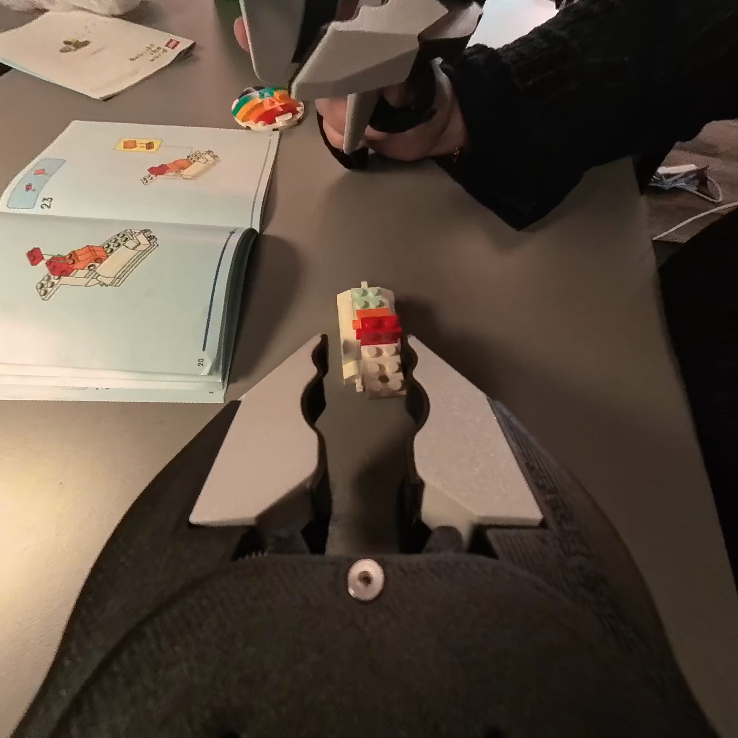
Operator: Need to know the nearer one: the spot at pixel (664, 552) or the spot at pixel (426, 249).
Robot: The spot at pixel (664, 552)
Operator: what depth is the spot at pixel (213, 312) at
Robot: About 16.1 cm
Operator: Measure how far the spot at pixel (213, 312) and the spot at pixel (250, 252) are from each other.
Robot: About 6.8 cm
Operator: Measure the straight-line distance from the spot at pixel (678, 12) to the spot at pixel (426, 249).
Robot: About 25.9 cm
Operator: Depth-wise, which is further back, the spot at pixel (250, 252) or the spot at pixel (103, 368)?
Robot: The spot at pixel (250, 252)
